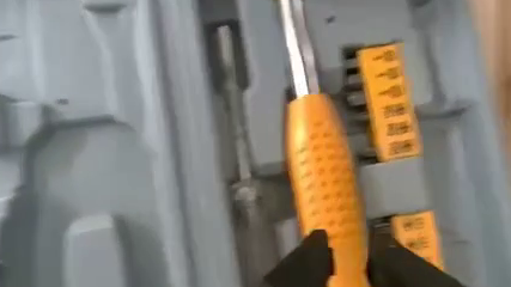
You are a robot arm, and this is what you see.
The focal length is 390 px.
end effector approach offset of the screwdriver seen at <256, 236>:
4.6 cm
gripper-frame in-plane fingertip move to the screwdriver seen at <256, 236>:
Left 3.3 cm / down 2.1 cm
